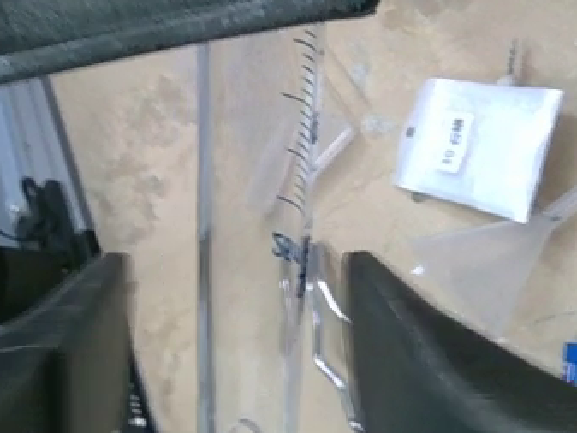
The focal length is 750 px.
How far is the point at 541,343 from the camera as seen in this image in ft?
1.123

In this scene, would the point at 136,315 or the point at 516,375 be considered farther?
the point at 136,315

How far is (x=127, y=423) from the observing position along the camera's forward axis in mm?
524

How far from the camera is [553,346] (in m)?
0.338

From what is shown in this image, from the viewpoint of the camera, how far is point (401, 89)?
1.360ft

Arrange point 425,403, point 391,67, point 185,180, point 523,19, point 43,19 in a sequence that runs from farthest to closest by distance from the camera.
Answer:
point 185,180 > point 391,67 > point 523,19 > point 43,19 > point 425,403

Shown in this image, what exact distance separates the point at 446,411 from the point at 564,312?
28.3 centimetres

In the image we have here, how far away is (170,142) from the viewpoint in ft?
1.800

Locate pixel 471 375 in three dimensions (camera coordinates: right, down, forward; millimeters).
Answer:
(20, 18, 85)

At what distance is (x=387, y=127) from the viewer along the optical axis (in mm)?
417

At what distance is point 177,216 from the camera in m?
0.531

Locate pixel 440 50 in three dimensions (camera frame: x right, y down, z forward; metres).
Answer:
(0.081, -0.089, 0.401)

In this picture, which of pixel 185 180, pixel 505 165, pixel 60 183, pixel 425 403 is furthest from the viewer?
pixel 60 183

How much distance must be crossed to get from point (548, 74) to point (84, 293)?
0.981ft

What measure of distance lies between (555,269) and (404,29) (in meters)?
0.160

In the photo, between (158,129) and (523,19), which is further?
(158,129)

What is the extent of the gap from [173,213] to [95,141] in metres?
0.136

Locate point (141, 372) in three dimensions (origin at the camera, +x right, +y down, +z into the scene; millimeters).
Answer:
(-106, 111, 530)

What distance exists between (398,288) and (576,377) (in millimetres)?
235

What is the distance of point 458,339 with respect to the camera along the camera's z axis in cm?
9.8

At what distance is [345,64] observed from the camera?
0.444 m

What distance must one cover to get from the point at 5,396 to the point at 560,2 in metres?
0.347

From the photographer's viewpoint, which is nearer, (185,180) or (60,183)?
(185,180)
